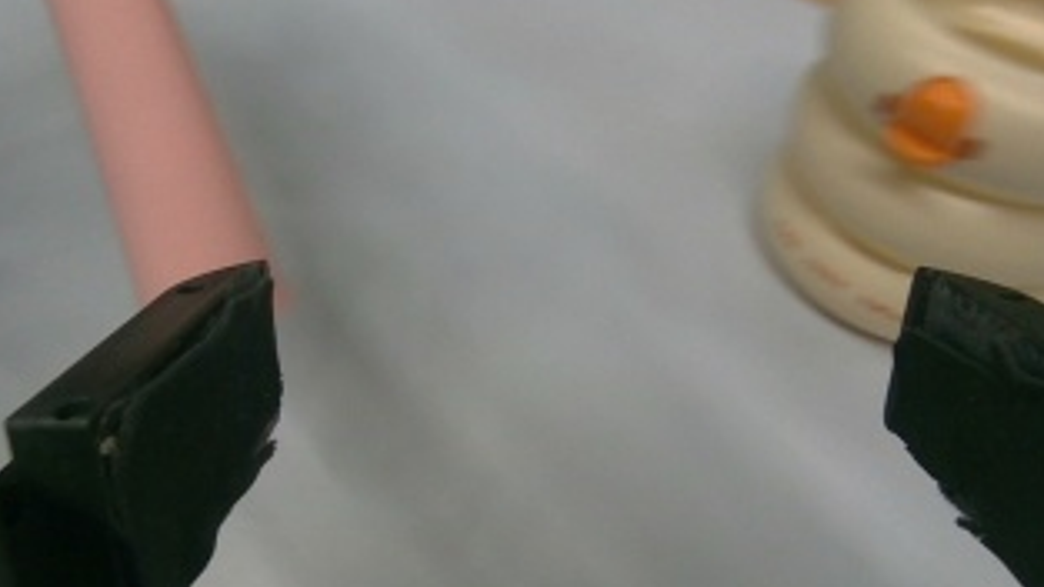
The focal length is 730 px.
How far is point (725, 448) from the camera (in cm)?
21.0
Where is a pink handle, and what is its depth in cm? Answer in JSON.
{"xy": [188, 221], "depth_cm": 14.8}
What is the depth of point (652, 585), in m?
0.184
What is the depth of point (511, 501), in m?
0.197
